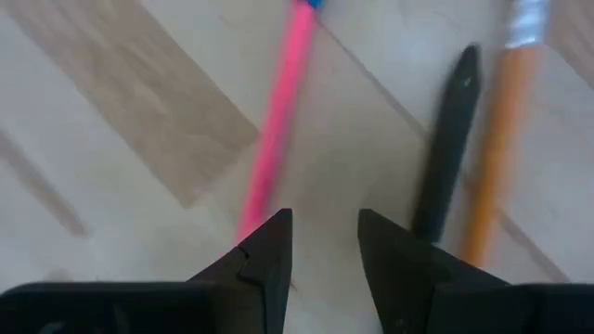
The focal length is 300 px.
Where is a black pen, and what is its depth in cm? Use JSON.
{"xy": [448, 139], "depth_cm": 10.2}
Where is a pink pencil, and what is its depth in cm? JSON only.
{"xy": [275, 110], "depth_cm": 11.3}
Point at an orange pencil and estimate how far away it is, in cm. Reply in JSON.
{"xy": [502, 139], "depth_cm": 9.9}
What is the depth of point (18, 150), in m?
0.14
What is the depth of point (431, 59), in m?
0.10
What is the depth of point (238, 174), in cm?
12.0
